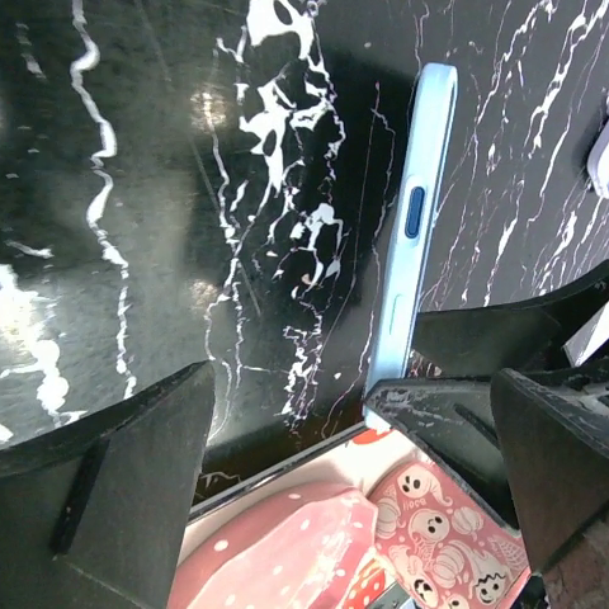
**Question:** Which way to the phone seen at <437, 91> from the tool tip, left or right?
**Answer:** right

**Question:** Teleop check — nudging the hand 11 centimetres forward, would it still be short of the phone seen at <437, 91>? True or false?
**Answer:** false

